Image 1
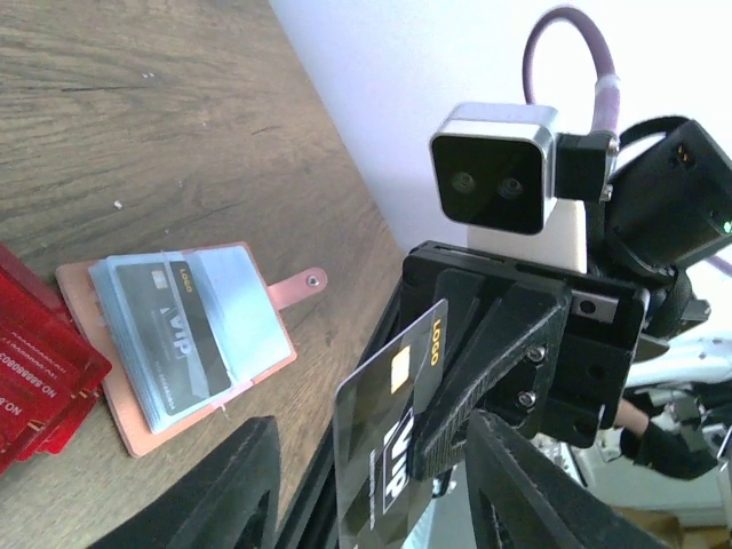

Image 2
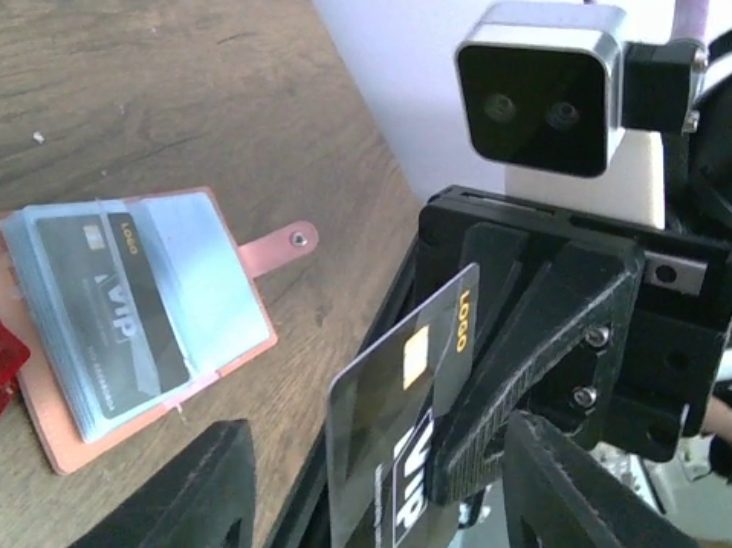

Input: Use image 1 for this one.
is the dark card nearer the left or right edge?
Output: left
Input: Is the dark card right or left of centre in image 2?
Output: left
